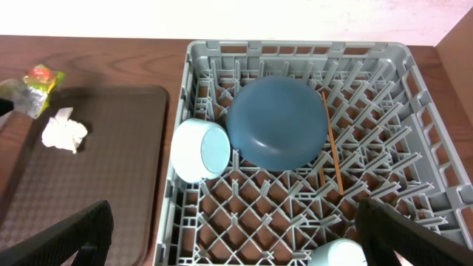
Operator: the dark blue bowl broader than 12 in
Reply YES or NO.
Robot: NO
Operator: Find the distance between the chopstick @ x=338, y=177 and the dark blue bowl @ x=276, y=117.
Robot: roughly 6.8 in
